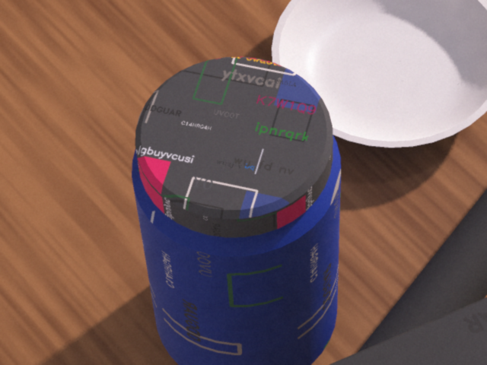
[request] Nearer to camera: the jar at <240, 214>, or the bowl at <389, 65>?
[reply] The jar is nearer.
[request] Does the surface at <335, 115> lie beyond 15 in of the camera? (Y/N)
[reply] Y
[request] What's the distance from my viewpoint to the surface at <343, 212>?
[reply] It's 25.3 in away.
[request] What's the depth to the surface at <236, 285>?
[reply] The depth is 20.9 in.
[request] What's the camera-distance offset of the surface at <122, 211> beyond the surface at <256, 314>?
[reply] It's 3.9 in farther away.
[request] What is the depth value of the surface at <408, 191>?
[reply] Somewhere near 25.4 in.
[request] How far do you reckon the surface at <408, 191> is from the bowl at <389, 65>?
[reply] Somewhere around 2.4 in.
